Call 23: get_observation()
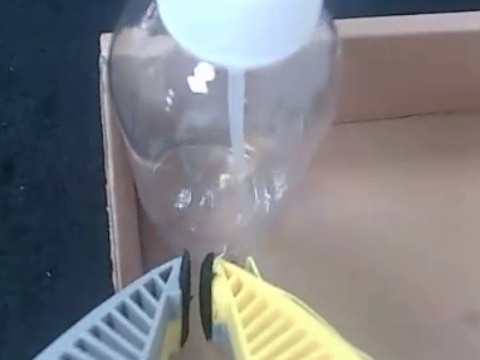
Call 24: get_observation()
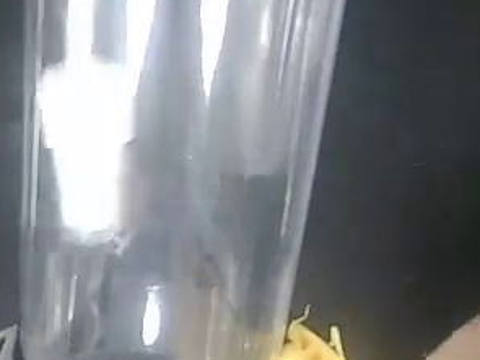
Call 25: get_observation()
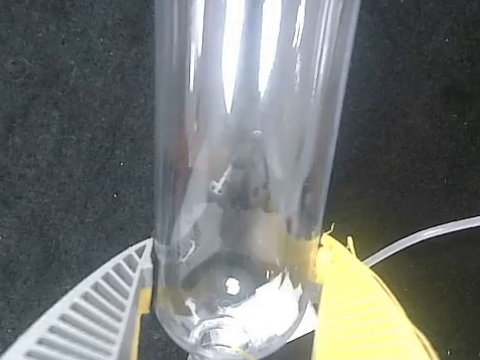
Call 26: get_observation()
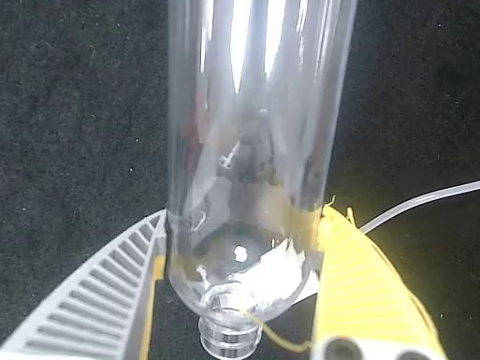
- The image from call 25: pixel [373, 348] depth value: 3.6 inches
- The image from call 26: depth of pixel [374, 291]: 3.9 inches
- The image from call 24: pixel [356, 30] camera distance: 7.5 inches
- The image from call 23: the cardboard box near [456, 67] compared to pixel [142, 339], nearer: Pixel [142, 339]
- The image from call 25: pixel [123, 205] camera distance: 7.1 inches
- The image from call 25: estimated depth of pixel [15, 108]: 6.9 inches
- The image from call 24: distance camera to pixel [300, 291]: 8.3 inches
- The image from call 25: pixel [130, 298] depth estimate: 4.0 inches
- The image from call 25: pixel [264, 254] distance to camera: 4.4 inches
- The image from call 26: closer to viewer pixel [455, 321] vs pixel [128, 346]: Pixel [128, 346]
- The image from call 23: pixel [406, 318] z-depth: 7.3 inches
